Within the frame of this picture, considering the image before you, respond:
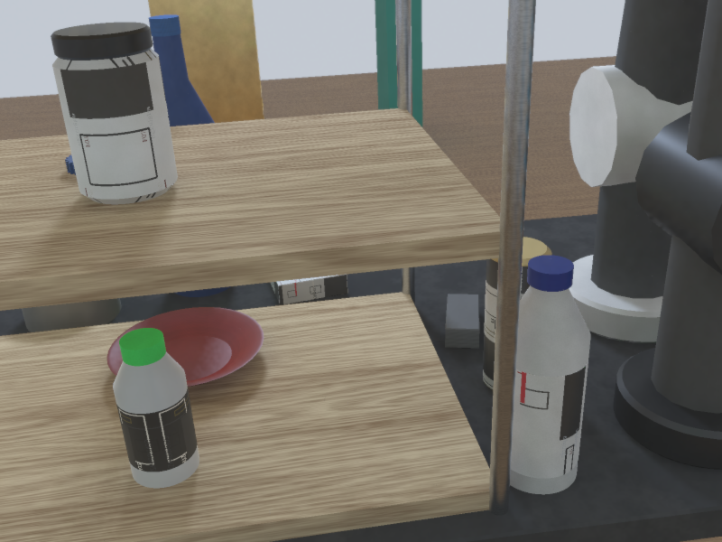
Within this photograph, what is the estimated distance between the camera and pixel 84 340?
0.754m

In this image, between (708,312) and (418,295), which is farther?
(418,295)

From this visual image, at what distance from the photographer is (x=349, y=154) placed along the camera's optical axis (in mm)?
601

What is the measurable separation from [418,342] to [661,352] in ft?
0.729

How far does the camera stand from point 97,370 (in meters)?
0.702

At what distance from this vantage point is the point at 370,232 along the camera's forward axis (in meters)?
0.457

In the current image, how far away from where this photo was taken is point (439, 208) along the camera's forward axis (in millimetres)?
489

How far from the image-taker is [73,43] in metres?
0.472

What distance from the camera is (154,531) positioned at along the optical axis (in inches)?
20.31

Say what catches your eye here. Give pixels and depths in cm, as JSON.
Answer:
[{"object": "jar", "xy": [115, 111], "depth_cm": 48.9}, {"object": "block", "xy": [462, 321], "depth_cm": 74.6}, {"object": "bottle", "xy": [154, 411], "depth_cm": 52.6}, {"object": "plate", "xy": [201, 341], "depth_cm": 73.3}]

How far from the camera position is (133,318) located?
32.52 inches

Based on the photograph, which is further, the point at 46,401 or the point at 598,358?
the point at 598,358

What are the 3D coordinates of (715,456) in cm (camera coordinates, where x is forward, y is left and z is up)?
(56.3, -26.3, -13.8)

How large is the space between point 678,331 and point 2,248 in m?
0.473

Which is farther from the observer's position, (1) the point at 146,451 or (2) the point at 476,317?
(2) the point at 476,317

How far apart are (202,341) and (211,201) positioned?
0.249m

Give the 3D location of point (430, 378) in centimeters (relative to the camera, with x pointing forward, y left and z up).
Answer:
(66.8, -6.1, -9.4)

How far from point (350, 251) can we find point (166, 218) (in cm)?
13.4
